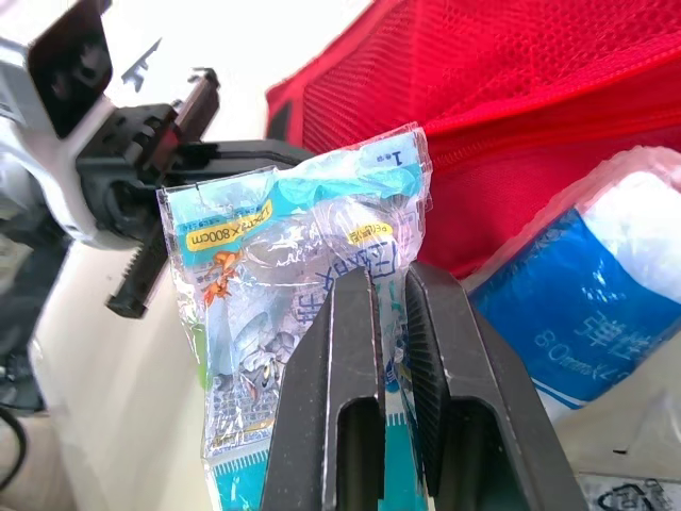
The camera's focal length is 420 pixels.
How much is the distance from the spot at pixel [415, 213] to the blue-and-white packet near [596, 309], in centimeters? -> 4.6 cm
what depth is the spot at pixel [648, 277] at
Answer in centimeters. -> 8.5 cm
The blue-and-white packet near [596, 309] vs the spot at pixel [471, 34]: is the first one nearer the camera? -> Yes
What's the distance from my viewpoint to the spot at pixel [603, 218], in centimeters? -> 9.0 cm
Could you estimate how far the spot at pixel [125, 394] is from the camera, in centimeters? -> 29.8 cm
